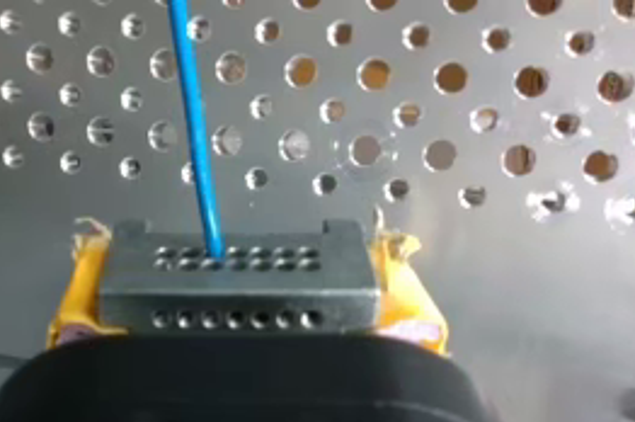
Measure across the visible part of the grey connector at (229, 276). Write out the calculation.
True span ≈ 4.1 cm
Endpoints: (102, 278), (374, 274)
Span in the image = sqrt((374 - 102)^2 + (278 - 274)^2) = 272 px
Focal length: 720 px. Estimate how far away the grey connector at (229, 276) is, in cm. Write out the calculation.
Distance from the camera = focal length * true span / span in the image = 720 * 4.1 / 272 = 10.9 cm
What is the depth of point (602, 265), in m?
0.195
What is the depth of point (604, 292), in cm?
19.6
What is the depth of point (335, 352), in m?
0.083
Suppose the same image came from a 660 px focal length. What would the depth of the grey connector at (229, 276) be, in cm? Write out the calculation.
Distance from the camera = focal length * true span / span in the image = 660 * 4.1 / 272 = 9.9 cm
